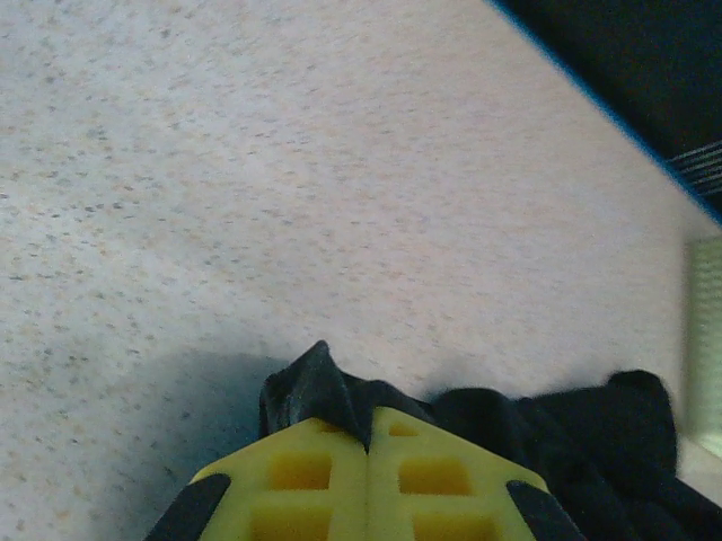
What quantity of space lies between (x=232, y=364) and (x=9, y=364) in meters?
0.098

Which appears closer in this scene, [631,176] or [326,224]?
[326,224]

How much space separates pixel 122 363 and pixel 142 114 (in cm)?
13.3

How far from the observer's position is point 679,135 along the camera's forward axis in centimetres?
59.3

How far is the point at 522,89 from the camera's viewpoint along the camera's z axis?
449mm

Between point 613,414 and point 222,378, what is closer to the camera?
point 222,378

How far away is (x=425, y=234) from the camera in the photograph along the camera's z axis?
0.337 m

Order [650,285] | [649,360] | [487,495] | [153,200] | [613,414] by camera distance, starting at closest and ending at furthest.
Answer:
[487,495], [153,200], [613,414], [649,360], [650,285]

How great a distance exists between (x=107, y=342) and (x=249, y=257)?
0.280 feet

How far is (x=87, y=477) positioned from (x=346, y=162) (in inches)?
9.16

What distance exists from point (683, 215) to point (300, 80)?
59.7 cm

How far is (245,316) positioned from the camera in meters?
0.250

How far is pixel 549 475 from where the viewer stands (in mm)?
317

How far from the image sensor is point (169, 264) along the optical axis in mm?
232

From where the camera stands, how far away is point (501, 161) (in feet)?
1.335

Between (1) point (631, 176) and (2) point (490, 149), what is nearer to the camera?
(2) point (490, 149)

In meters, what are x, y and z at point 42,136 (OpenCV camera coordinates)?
(-0.154, -0.064, 0.210)

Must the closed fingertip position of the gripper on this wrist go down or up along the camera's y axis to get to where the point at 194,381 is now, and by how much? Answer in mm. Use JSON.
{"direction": "down", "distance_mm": 24}

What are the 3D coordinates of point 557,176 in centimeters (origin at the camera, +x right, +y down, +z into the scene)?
(20.6, -9.8, 45.6)

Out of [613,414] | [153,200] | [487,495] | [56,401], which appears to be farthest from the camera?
[613,414]

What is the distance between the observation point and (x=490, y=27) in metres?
0.437

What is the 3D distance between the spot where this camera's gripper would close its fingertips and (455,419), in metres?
0.222

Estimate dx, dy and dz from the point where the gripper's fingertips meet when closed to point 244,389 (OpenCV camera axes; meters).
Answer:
(-0.066, 0.032, 0.150)

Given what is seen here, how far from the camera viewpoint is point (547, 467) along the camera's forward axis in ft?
1.044

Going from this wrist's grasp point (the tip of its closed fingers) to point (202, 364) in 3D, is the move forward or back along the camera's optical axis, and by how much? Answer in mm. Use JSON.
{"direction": "forward", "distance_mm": 140}

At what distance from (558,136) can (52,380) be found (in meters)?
0.488

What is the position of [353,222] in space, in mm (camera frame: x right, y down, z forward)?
(-5, -33, 303)
